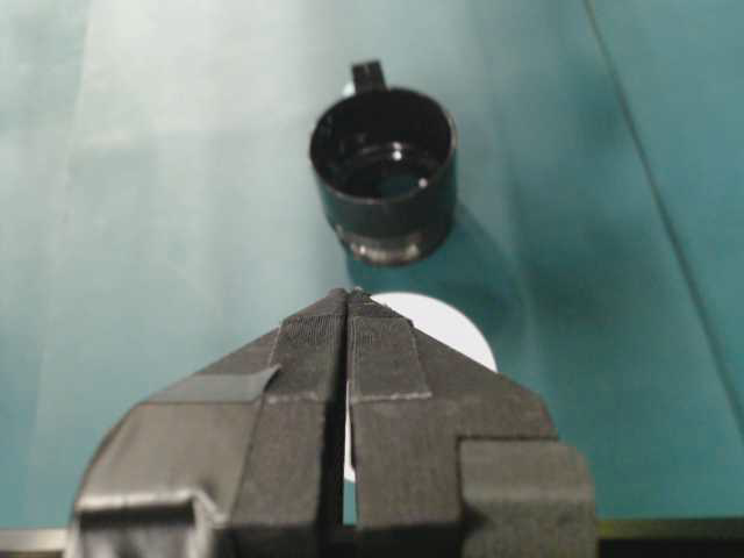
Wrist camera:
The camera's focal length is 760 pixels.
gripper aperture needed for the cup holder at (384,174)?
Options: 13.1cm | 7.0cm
7.0cm
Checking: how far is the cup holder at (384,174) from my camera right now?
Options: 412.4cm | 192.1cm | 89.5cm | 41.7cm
41.7cm
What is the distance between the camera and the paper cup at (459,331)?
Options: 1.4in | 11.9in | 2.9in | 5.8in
11.9in
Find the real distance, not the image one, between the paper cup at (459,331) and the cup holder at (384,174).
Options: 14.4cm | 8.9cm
14.4cm
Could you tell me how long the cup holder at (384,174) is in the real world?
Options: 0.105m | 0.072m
0.105m
